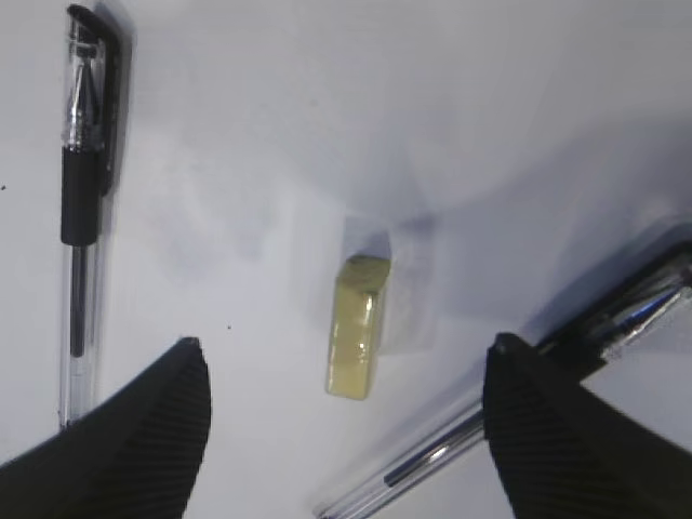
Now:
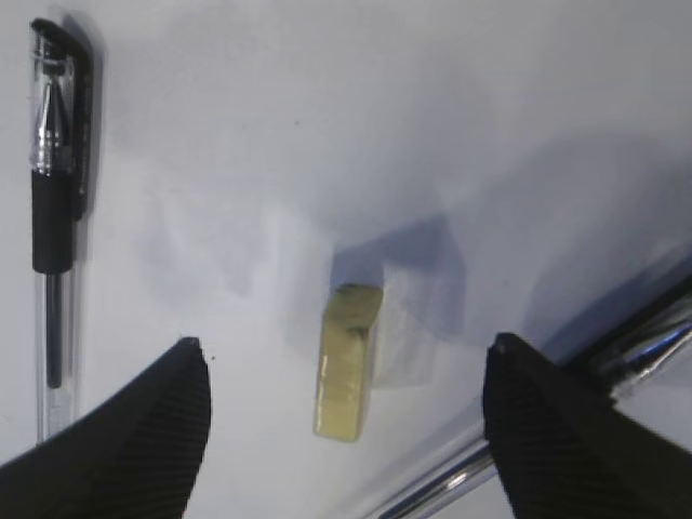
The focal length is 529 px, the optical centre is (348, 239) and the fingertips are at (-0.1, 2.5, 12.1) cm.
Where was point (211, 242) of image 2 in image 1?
[227, 215]
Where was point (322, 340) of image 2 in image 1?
[335, 303]
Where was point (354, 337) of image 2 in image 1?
[364, 301]
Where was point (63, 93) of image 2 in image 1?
[94, 74]
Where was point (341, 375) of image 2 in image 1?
[352, 337]
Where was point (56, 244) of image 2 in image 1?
[83, 218]
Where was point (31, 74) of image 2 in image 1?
[66, 56]
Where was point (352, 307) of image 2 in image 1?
[362, 275]
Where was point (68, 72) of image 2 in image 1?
[99, 55]
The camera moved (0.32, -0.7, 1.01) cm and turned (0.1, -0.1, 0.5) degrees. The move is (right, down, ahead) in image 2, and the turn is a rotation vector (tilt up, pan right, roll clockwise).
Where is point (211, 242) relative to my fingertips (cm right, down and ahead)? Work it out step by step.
Match in image 1: (227, 215)
Lens distortion: small
With the camera's turn undone = (227, 215) rotated by (-0.1, 0.1, -0.5) degrees = (228, 217)
Shift in y = 217 - 242 = -25 px
Pixels from centre = 217 - 239 = -22 px
Depth = (focal length * move down - pixels from centre * move ahead) / shift = (529 * (-0.7) - (-22) * 1.01) / (-25) = (-370.3 - (-22.22)) / (-25) = -348.08 / (-25) = 13.9 cm
Right of the camera = (x - centre x) * depth / focal length = (211 - 348) * 13.9 / 529 = -3.6 cm
Down from the camera = (y - centre y) * depth / focal length = (242 - 239) * 13.9 / 529 = 0.1 cm
Offset = (right, down, depth) - fingertips = (-3.6, 0.1, 13.9) - (-0.1, 2.5, 12.1) = (-3.5, -2.4, 1.8) cm
Between the fingers? no
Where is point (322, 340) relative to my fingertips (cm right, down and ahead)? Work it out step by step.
Match in image 1: (335, 303)
Lens distortion: small
With the camera's turn undone = (335, 303) rotated by (-0.1, 0.1, -0.5) degrees = (336, 304)
Shift in y = 304 - 340 = -36 px
Pixels from centre = 304 - 239 = 65 px
Depth = (focal length * move down - pixels from centre * move ahead) / shift = (529 * (-0.7) - 65 * 1.01) / (-36) = (-370.3 - 65.65) / (-36) = -435.95 / (-36) = 12.1 cm
Right of the camera = (x - centre x) * depth / focal length = (322 - 348) * 12.1 / 529 = -0.6 cm
Down from the camera = (y - centre y) * depth / focal length = (340 - 239) * 12.1 / 529 = 2.3 cm
Offset = (right, down, depth) - fingertips = (-0.6, 2.3, 12.1) - (-0.1, 2.5, 12.1) = (-0.5, -0.2, 0.0) cm
Between the fingers? yes
